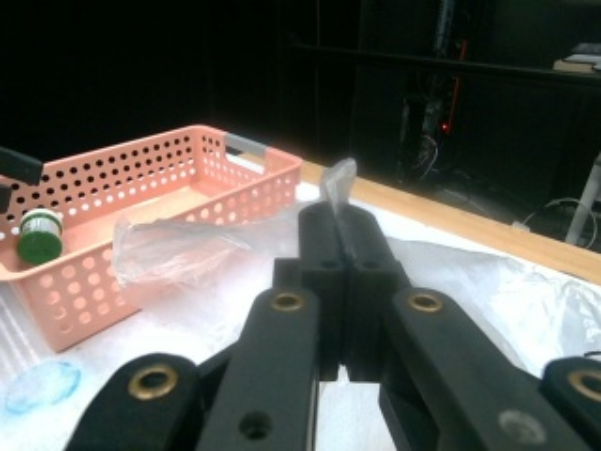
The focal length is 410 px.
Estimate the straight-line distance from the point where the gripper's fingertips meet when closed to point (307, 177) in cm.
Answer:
50.9

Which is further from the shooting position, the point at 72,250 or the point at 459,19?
the point at 459,19

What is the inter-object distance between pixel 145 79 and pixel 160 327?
1.074m

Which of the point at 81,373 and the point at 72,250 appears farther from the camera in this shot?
the point at 72,250

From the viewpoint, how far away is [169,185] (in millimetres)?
551

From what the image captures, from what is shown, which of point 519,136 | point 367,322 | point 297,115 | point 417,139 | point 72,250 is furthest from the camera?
point 417,139

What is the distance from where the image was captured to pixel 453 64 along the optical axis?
985 millimetres

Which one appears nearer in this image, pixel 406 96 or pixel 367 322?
pixel 367 322

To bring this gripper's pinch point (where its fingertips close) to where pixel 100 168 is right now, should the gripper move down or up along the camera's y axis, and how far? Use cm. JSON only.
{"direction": "up", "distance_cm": 7.6}

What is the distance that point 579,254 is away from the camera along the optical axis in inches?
17.42

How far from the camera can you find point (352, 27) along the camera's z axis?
4.209 ft

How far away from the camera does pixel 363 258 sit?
0.273 ft

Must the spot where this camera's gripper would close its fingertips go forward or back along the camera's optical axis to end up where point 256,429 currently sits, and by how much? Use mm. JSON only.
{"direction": "back", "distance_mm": 63}

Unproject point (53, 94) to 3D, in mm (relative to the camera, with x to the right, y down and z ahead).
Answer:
(-626, -331, 1025)

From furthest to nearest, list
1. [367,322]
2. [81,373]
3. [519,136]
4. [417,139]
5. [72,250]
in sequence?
[417,139], [519,136], [72,250], [81,373], [367,322]

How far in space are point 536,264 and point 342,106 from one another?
1.075 m

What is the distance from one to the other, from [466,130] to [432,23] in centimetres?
48.9

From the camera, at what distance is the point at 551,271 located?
1.318 feet

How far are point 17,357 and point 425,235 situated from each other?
0.398 meters

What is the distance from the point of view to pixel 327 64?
1.346 meters

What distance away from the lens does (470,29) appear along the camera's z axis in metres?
1.731

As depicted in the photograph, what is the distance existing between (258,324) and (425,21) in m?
1.844

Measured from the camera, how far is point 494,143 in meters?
1.757

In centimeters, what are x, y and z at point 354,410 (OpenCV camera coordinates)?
(3.4, 11.9, 26.1)

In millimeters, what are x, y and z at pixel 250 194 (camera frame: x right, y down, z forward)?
(-48, -30, 393)

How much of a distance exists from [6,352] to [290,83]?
4.226 ft

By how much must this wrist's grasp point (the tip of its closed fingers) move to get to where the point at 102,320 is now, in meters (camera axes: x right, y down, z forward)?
(-0.168, 0.068, 0.214)
